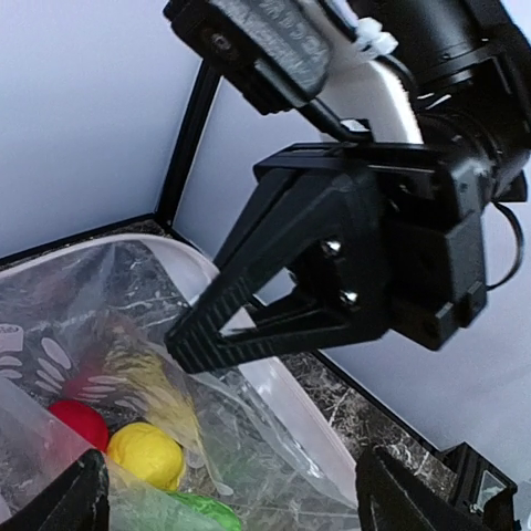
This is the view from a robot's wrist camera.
| claw tip to the yellow lemon at (142, 448) distance (cm) | 24 |
| left or right from the gripper to the red ball | left |
| the red ball forward offset from the fingertips along the gripper's pointing direction (cm) | 16 |
